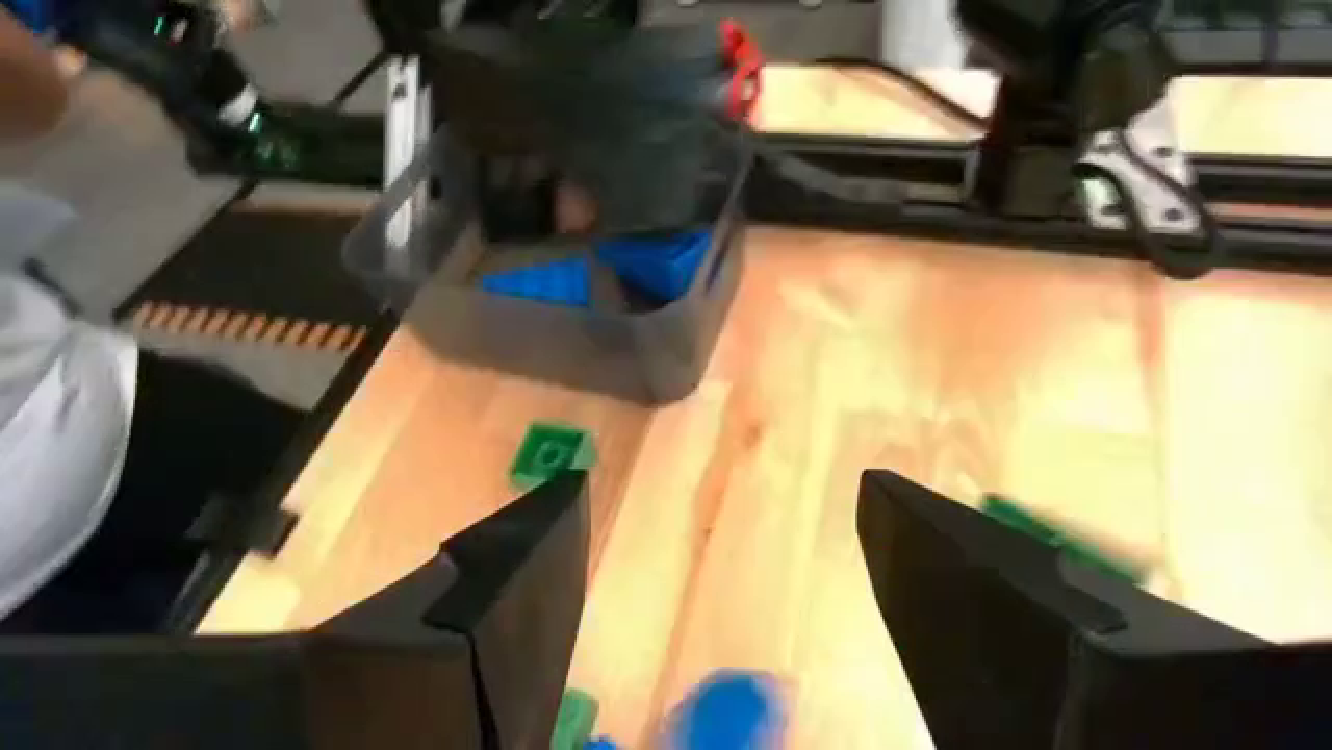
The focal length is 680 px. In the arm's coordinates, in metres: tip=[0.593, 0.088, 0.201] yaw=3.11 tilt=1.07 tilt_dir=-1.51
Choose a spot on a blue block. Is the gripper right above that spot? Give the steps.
Blue block: pixel (727, 709)
Going straight down, the gripper lands: below the image
Offset right in the image ≈ -0.019 m
Offset up in the image ≈ 0.015 m
Image right, in the arm's axes = (cos(yaw), sin(yaw)) = (cos(3.11), sin(3.11)) = (-1.000, 0.032)
Image up, in the arm's axes = (-sin(yaw), cos(yaw)) = (-0.032, -1.000)
Move = offset right × image right + offset up × image up = -0.019 × (-1.000, 0.032) + 0.015 × (-0.032, -1.000) = (0.019, -0.016) m
Target = tip + move = (0.593, 0.088) + (0.019, -0.016) = (0.612, 0.072) m
Distance to move = √(0.019² + (-0.016)²) = 0.025 m
Lined up (within 0.02 m)? 0.025 ≥ 0.02, so no
